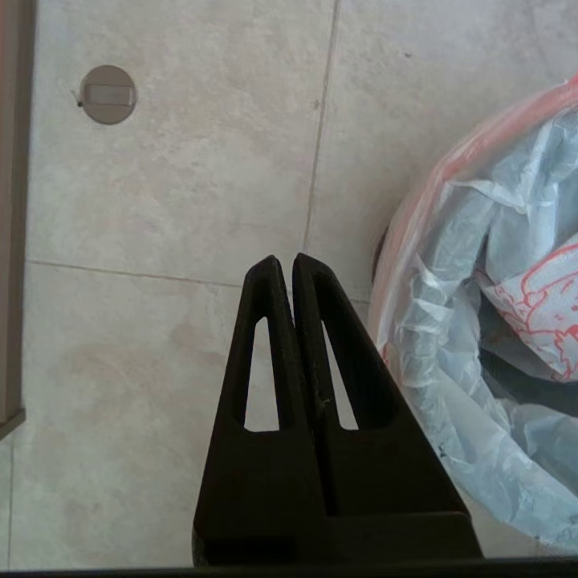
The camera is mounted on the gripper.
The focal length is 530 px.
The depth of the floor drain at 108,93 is 0.55m.
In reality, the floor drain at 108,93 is 0.06m wide.
